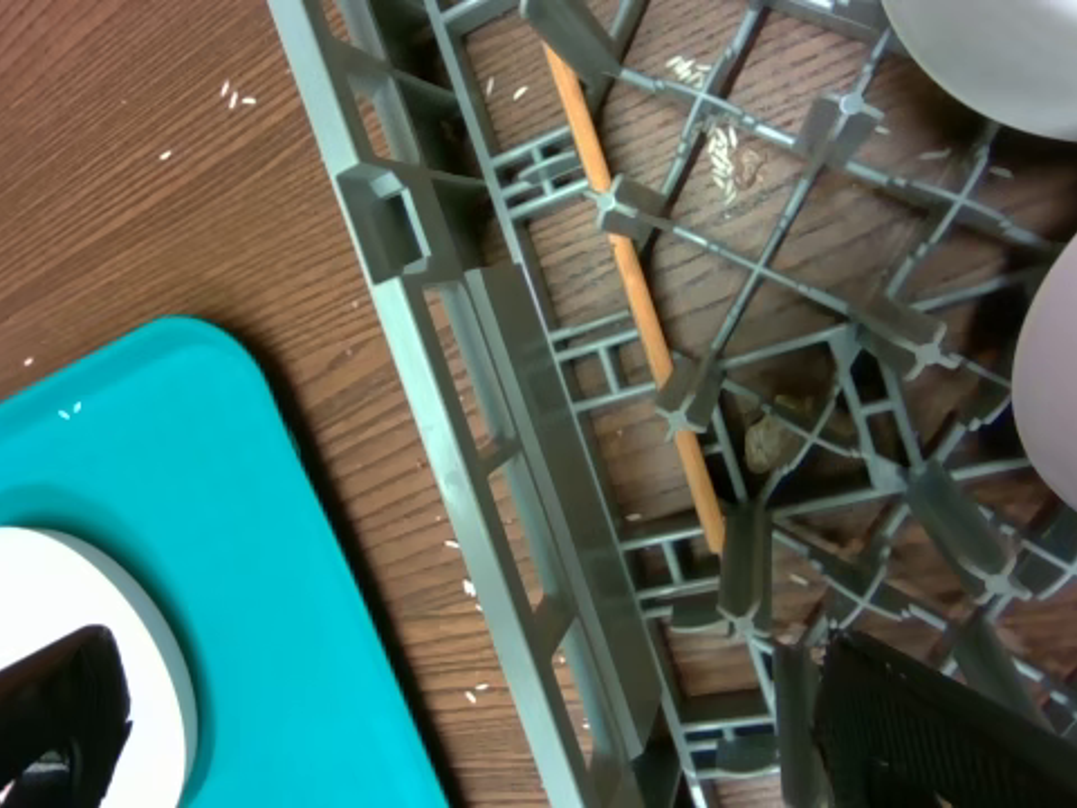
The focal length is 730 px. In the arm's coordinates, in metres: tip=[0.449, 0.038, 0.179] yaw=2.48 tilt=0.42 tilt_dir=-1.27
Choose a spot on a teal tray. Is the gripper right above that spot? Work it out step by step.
Teal tray: pixel (164, 474)
Where the gripper would land: (647, 405)
Offset right in the image ~ -0.230 m
Offset up in the image ~ -0.053 m
Image right, in the arm's axes = (cos(yaw), sin(yaw)) = (cos(2.48), sin(2.48)) = (-0.789, 0.614)
Image up, in the arm's axes = (-sin(yaw), cos(yaw)) = (-0.614, -0.789)
Move = offset right * image right + offset up * image up = -0.230 * (-0.789, 0.614) + (-0.053) * (-0.614, -0.789) = (0.214, -0.099) m
Target = tip + move = (0.449, 0.038) + (0.214, -0.099) = (0.663, -0.061) m
Distance to move = sqrt(0.214**2 + (-0.099)**2) = 0.236 m
Lined up (within 0.02 m)? 0.236 >= 0.02, so no
